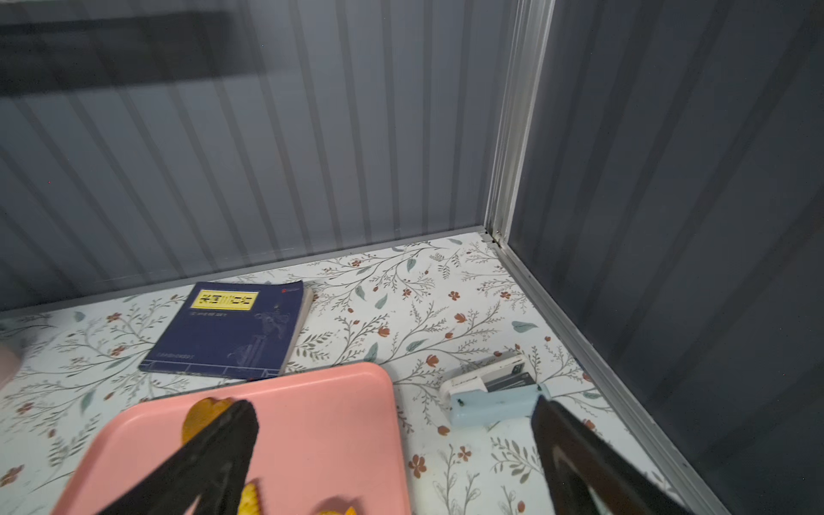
How much farther forward along the approach axis is the blue book than the fingertips?
Answer: 23 centimeters
Give me the side offset to the blue book, measured from the fingertips.
Answer: 23 centimeters left
